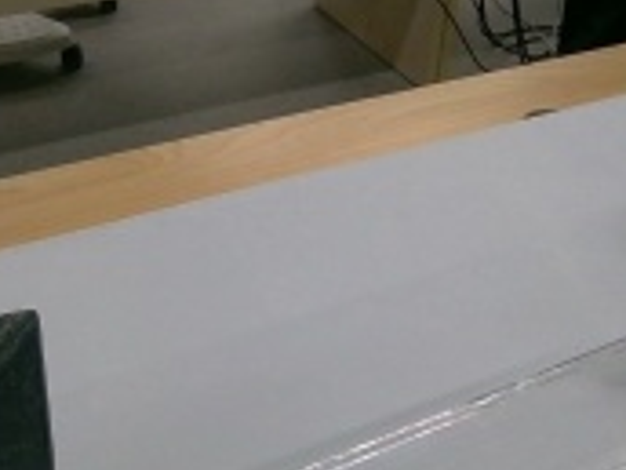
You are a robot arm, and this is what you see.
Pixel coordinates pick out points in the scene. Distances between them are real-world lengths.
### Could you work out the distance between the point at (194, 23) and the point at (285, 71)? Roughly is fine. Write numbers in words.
thirty-six centimetres

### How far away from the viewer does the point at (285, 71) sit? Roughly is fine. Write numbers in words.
one hundred ninety-one centimetres

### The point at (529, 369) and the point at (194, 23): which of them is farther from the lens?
the point at (194, 23)

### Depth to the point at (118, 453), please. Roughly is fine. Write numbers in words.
twenty-nine centimetres

